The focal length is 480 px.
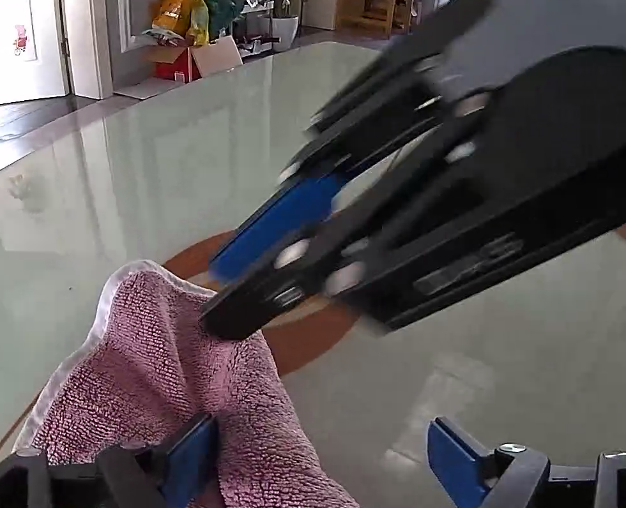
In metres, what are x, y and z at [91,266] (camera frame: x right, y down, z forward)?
(-0.164, 0.006, 0.325)

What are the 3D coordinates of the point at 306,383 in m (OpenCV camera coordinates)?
(-0.003, 0.071, 0.253)

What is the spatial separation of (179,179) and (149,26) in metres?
2.095

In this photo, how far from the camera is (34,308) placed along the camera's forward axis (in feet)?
0.940

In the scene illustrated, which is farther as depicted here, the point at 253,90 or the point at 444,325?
the point at 253,90

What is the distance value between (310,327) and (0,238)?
284 millimetres

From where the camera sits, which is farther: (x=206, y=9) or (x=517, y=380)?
(x=206, y=9)

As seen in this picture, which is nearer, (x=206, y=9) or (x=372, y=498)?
(x=372, y=498)

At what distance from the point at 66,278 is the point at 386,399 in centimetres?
23.7

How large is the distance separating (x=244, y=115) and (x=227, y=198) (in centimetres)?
20.2

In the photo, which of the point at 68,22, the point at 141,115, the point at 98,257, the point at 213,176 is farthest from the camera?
the point at 68,22

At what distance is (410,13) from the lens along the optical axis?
3543 mm

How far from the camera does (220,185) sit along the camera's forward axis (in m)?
0.420

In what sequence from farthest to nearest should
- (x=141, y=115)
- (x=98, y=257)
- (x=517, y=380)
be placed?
(x=141, y=115)
(x=98, y=257)
(x=517, y=380)

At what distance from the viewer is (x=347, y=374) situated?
10.20 inches

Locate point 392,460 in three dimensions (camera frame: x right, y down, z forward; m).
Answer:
(0.039, 0.101, 0.217)

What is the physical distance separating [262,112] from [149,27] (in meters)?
1.945

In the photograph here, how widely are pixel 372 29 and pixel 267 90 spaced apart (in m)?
3.306

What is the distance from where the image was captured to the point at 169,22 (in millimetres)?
2023

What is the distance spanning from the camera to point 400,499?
199 mm

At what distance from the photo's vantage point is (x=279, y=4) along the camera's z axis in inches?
101.02

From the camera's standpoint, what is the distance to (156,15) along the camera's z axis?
2079mm

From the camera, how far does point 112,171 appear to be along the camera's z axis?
44.2 centimetres
